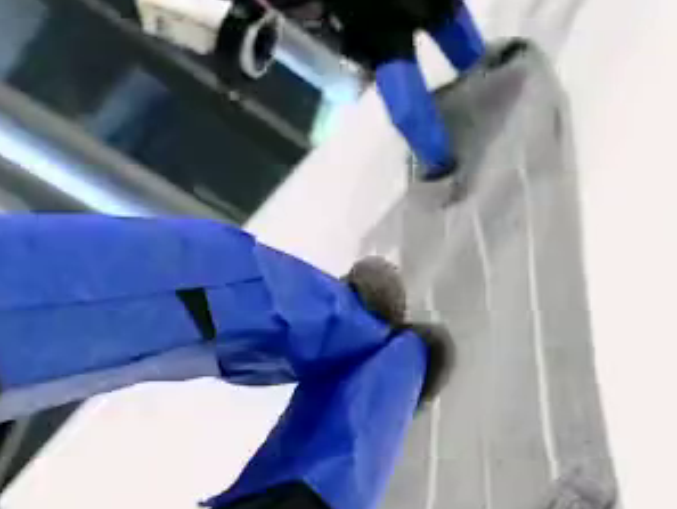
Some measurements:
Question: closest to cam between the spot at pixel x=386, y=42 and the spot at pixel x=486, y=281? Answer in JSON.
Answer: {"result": "spot at pixel x=486, y=281"}

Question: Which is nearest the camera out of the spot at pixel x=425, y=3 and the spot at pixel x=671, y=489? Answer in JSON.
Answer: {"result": "spot at pixel x=671, y=489"}

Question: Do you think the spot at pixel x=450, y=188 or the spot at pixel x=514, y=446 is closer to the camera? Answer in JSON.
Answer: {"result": "spot at pixel x=514, y=446"}

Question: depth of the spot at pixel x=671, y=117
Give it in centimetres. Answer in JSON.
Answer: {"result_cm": 37.1}

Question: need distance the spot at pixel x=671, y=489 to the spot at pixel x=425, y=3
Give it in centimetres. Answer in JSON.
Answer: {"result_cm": 31.2}

